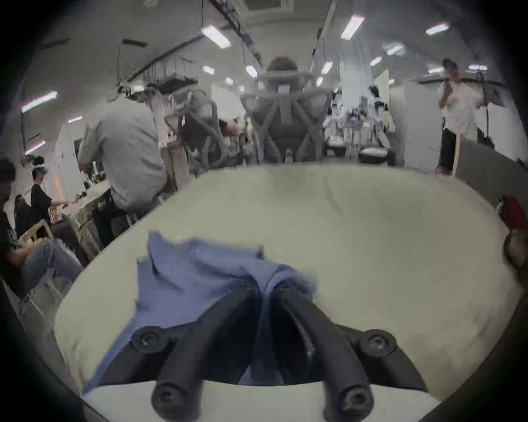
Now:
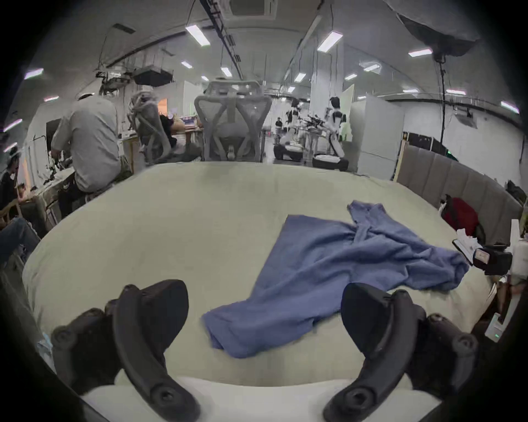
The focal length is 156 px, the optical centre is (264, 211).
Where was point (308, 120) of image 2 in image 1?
[349, 112]
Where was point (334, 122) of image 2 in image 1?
[377, 112]
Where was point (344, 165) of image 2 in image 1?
[391, 158]
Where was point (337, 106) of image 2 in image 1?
[376, 95]
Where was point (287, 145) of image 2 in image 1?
[329, 140]
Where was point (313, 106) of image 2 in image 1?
[345, 97]
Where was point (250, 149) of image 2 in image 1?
[310, 151]
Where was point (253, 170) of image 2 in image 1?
[332, 176]
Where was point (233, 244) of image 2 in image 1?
[386, 290]
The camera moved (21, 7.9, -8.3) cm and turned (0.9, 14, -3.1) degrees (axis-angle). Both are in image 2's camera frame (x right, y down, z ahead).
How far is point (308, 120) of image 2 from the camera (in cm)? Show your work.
Match in image 1: (349, 112)
Lens distortion: too large to triangulate
Depth: about 275.9 cm
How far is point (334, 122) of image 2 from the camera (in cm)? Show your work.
Match in image 1: (377, 112)
Lens distortion: too large to triangulate
Depth: about 238.3 cm
